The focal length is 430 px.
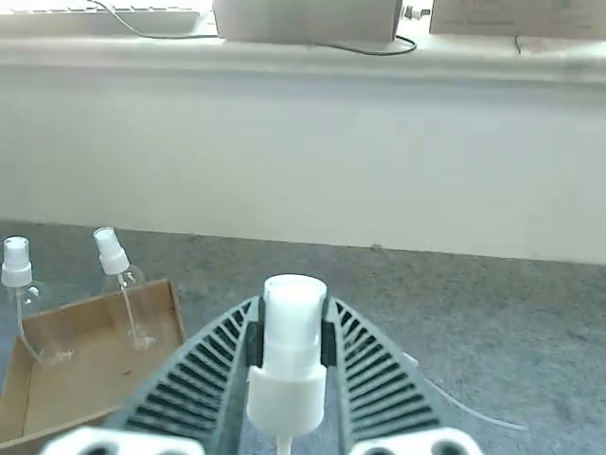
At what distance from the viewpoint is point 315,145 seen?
0.517 m

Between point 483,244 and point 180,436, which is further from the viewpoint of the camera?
point 483,244

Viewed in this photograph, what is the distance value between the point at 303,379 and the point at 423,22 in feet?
1.587

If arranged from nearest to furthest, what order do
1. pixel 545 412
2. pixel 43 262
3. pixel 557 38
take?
pixel 545 412 → pixel 557 38 → pixel 43 262

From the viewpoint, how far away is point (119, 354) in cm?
44.5

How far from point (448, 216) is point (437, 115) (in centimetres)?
13.4

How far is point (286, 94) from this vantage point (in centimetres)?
48.7

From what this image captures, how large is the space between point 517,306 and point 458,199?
14.1cm

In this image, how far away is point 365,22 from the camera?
389 millimetres

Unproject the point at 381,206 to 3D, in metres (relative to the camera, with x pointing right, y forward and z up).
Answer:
(0.087, 0.550, 0.028)

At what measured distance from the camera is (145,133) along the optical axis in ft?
1.783

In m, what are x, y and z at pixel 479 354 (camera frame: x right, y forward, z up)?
(0.169, 0.437, -0.130)

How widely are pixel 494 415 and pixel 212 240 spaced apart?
0.406 m

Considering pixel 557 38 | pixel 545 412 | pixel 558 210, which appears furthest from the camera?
pixel 558 210

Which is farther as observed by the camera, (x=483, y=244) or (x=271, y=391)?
(x=483, y=244)

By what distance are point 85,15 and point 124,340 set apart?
0.344 metres

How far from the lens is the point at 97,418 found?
1.126 feet

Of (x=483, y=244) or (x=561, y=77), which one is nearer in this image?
(x=561, y=77)

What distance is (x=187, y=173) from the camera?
0.567m

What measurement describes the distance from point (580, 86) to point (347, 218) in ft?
0.962

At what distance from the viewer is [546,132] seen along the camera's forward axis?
18.41 inches

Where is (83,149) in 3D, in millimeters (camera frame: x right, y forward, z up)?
(-306, 571, 105)

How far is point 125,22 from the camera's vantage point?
44.6cm
